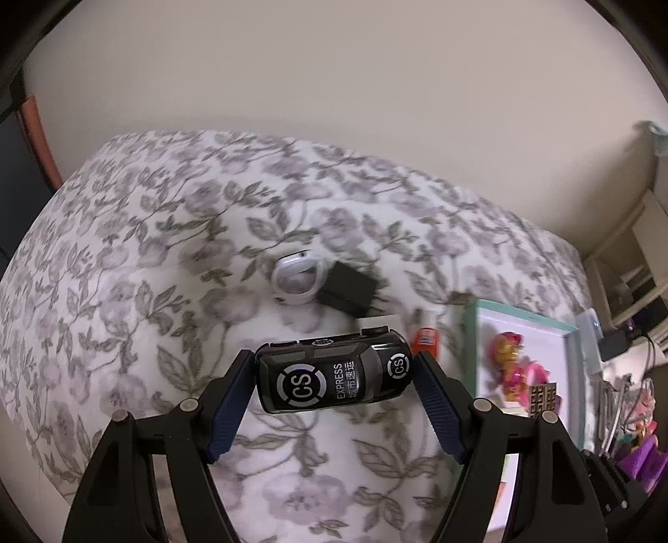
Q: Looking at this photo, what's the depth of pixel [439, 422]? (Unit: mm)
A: 79
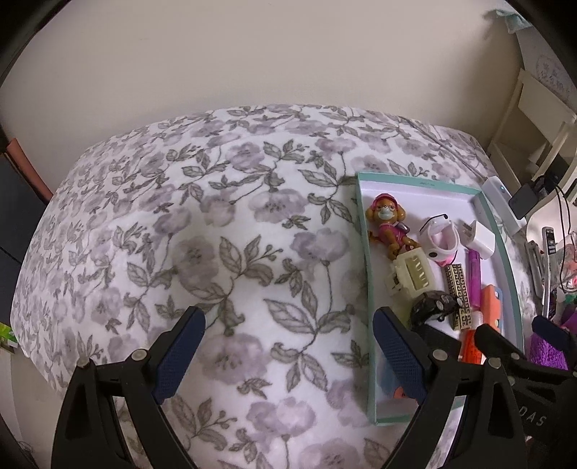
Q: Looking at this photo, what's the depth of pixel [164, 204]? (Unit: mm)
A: 311
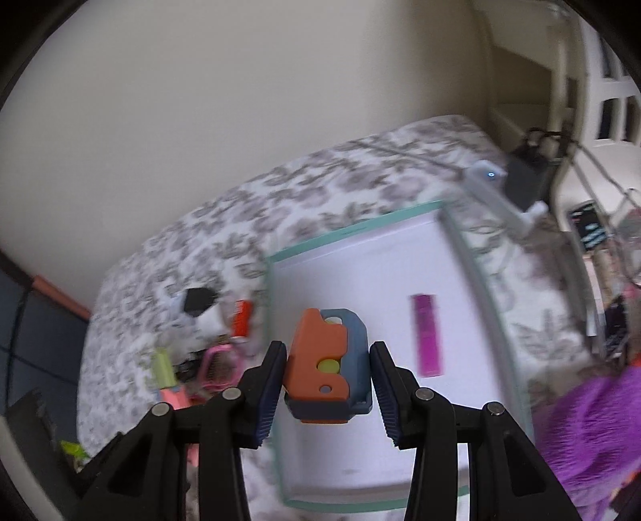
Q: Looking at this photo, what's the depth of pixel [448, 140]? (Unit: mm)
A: 335
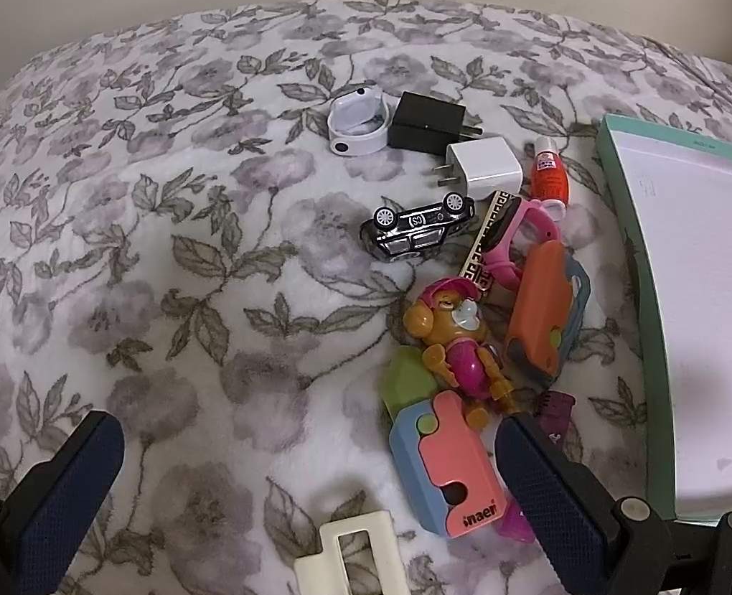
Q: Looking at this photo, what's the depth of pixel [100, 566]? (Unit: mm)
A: 184
